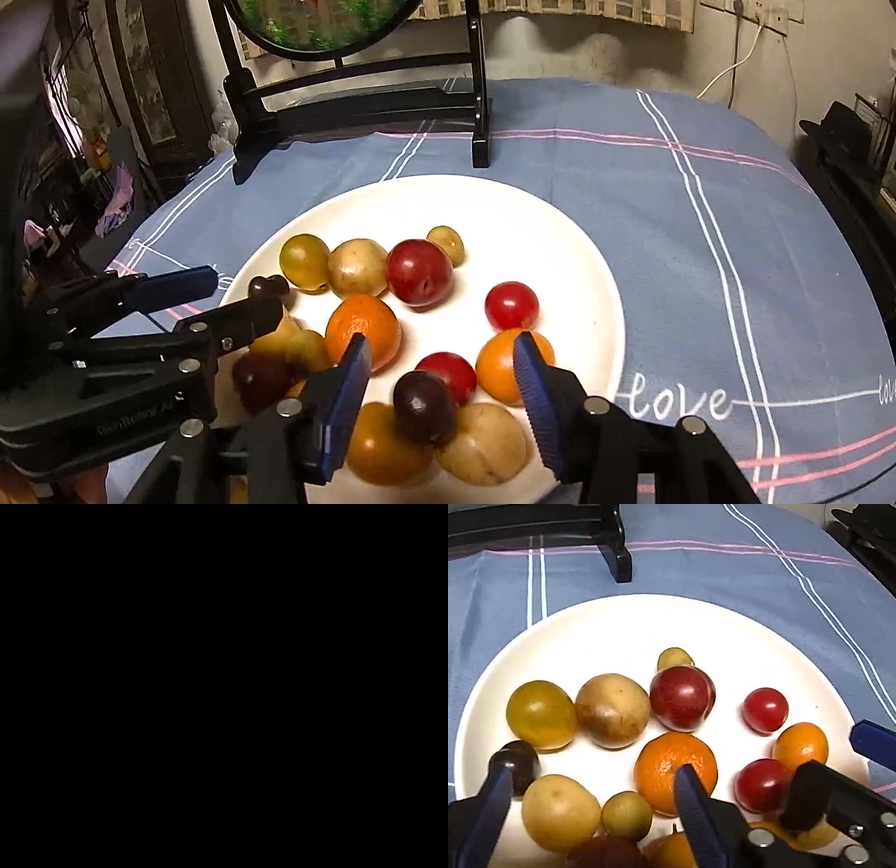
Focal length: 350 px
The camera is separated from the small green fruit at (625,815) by 15.6 centimeters.
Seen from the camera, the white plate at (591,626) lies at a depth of 24.5 centimeters.
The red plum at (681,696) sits 20.2 centimeters from the camera.
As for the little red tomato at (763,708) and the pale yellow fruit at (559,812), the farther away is the little red tomato.
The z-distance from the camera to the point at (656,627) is 26.8 centimeters.
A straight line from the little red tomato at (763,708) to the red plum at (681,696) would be 6.2 centimeters long.
